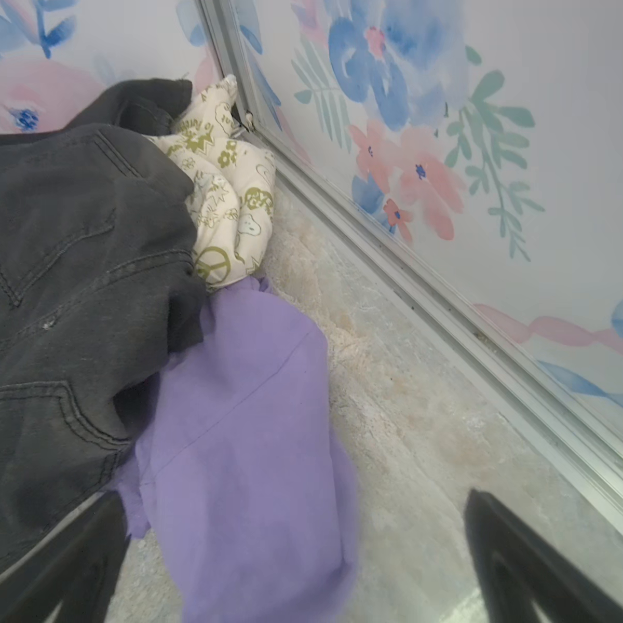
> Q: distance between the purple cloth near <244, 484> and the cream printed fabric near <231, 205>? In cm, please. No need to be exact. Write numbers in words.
Twenty-one centimetres.
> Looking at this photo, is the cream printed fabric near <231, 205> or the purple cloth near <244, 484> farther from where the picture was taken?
The cream printed fabric.
